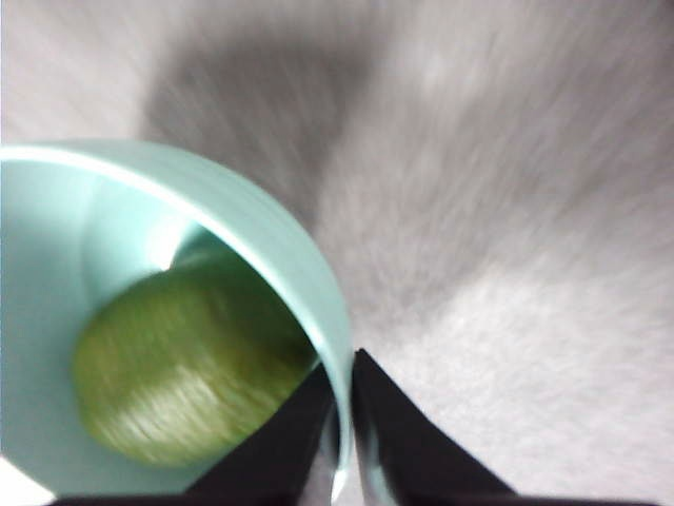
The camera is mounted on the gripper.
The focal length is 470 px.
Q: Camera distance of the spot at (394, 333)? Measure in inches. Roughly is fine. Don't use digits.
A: seven inches
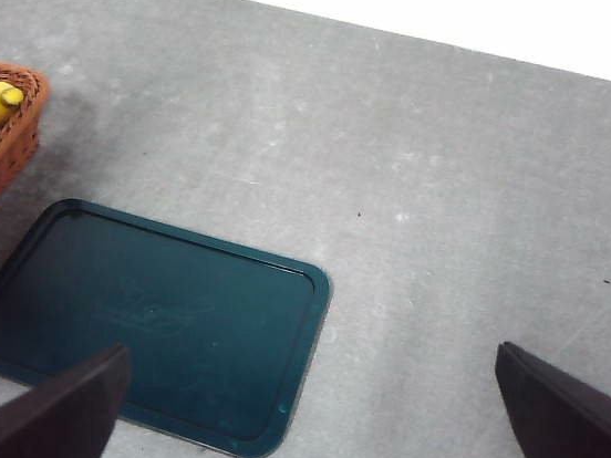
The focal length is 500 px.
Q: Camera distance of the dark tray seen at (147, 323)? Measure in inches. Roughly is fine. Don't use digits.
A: sixteen inches
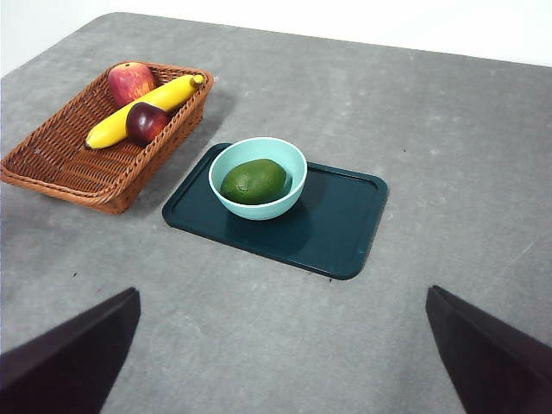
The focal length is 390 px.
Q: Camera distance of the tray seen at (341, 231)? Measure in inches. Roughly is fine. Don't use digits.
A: nineteen inches
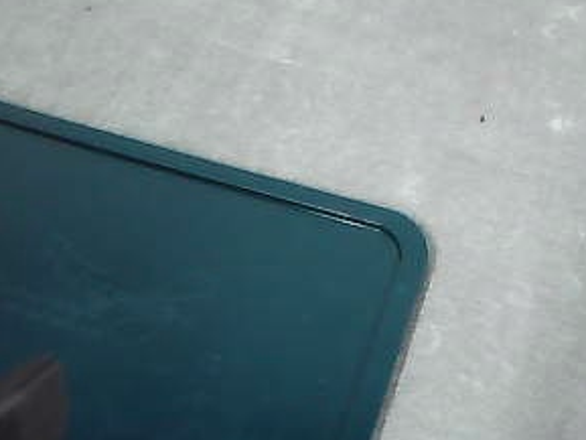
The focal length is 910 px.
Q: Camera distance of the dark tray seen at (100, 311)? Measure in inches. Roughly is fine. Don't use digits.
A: seventeen inches
